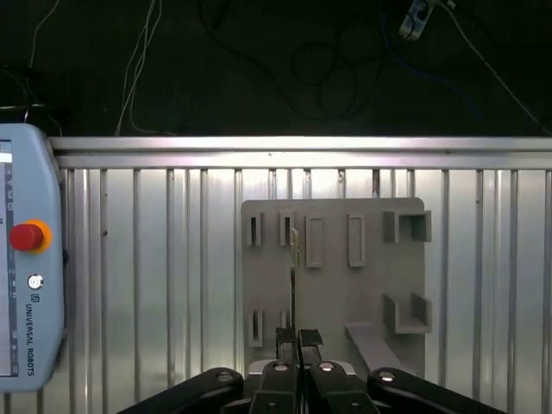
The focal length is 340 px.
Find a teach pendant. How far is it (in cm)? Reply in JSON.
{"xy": [26, 260], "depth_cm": 37.0}
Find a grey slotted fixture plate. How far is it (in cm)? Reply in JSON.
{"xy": [332, 285], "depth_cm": 38.8}
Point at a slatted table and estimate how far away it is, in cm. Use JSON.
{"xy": [156, 260], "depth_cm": 40.0}
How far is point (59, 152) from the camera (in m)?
0.403
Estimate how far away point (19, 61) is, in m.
1.245
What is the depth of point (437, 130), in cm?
120.8
